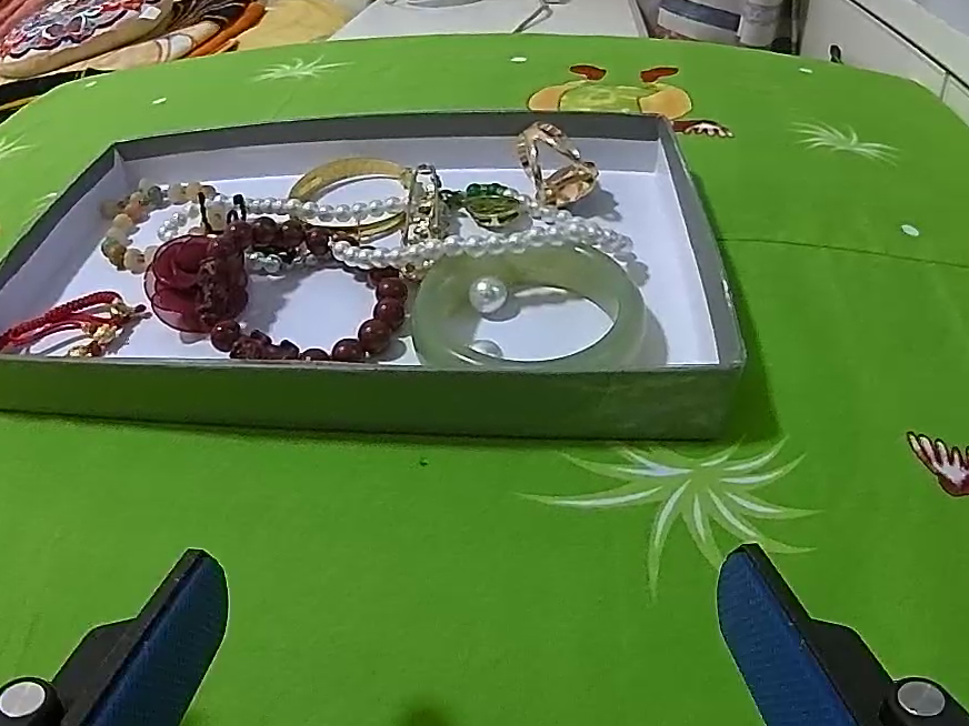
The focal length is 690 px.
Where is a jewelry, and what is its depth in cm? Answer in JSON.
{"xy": [578, 178], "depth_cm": 28.7}
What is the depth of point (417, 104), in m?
0.396
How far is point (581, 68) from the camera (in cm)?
43.3
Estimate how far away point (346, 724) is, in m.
0.148
